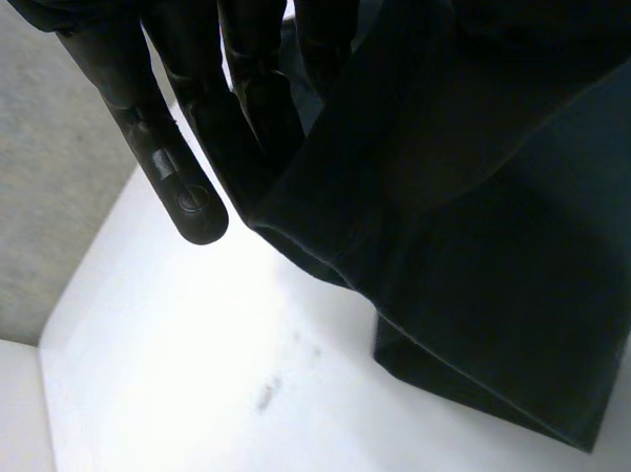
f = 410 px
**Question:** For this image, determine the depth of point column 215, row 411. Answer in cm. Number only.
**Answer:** 31.8

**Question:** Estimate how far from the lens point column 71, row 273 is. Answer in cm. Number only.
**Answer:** 71.9

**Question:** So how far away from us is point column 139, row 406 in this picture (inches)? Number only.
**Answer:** 15.6

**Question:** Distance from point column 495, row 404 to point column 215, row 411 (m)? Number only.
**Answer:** 0.212

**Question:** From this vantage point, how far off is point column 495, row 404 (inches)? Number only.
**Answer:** 7.6

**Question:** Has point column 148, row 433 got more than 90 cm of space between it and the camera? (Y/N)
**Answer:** N

